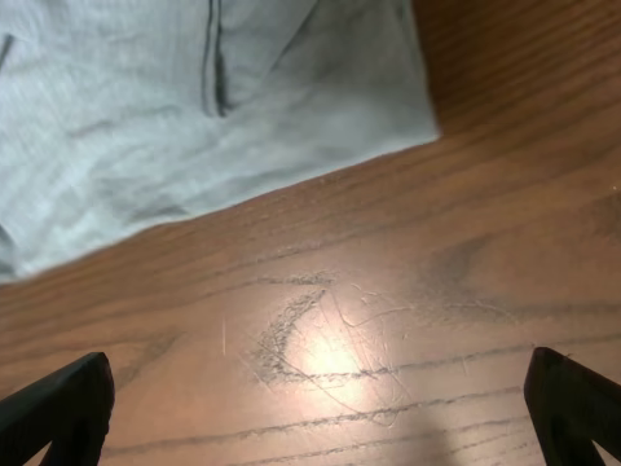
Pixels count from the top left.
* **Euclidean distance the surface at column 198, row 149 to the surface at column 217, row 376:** 11.7 cm
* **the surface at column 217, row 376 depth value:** 22.1 cm
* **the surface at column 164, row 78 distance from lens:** 19.5 cm
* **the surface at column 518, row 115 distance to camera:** 17.2 cm
